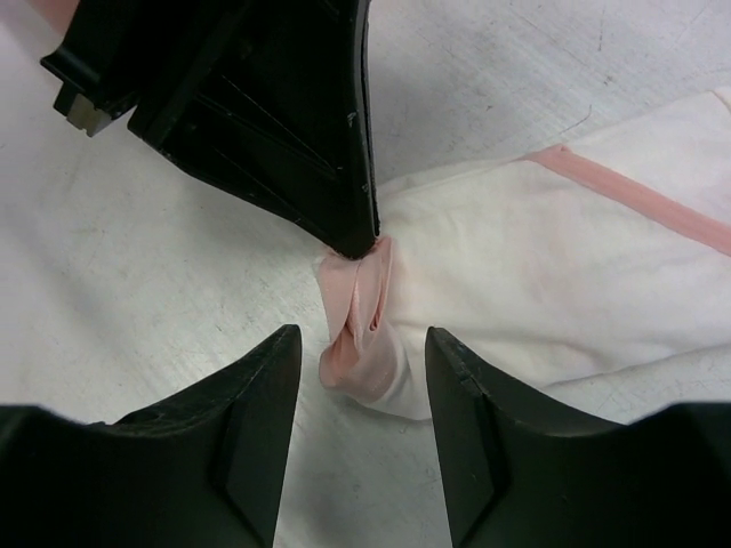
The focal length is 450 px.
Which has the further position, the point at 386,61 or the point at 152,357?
the point at 386,61

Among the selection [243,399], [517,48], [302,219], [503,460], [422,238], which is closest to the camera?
[503,460]

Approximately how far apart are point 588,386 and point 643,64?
14.3 centimetres

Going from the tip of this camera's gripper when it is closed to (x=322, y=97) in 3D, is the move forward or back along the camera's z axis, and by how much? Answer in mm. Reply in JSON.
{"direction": "back", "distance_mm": 23}

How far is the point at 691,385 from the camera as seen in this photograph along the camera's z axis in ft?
0.529

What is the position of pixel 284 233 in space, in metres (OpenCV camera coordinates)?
(-0.033, -0.016, 0.188)

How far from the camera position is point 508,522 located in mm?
66

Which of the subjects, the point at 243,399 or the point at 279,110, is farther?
the point at 279,110

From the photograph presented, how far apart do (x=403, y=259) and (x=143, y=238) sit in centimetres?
11.2

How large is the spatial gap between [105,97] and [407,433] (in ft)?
0.459

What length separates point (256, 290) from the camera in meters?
0.183

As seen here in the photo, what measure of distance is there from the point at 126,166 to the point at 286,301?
10.0cm

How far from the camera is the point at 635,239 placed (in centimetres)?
16.9

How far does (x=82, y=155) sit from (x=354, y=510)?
19.3 cm

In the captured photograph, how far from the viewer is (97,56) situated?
10.2 cm

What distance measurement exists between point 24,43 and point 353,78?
20.6 centimetres

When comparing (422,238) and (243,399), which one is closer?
(243,399)

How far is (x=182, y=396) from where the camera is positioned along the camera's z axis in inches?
3.41

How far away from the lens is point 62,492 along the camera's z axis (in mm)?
40

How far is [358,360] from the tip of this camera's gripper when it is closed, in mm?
11

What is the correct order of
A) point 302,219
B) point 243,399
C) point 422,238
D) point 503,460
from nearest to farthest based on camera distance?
point 503,460
point 243,399
point 302,219
point 422,238

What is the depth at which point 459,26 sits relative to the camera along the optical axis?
0.208 metres

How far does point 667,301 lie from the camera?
0.531ft

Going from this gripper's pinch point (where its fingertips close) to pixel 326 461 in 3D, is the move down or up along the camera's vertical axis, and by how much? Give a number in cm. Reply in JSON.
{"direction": "down", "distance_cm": 5.1}

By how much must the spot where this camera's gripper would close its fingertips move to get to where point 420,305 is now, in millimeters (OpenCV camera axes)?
(25, -6, 20)

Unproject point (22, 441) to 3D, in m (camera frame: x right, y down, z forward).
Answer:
(-0.027, 0.014, 0.036)

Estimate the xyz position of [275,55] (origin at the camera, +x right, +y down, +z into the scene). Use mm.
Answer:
(-23, -58, 120)
